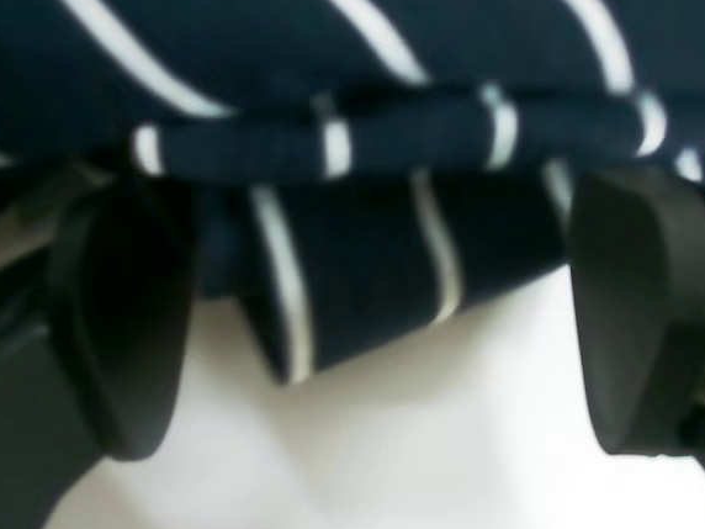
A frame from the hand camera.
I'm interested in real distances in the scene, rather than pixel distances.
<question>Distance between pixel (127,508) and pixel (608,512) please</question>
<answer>around 8.8 centimetres</answer>
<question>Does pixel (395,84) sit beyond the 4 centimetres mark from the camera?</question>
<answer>yes</answer>
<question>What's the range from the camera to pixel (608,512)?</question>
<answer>around 12.4 centimetres</answer>
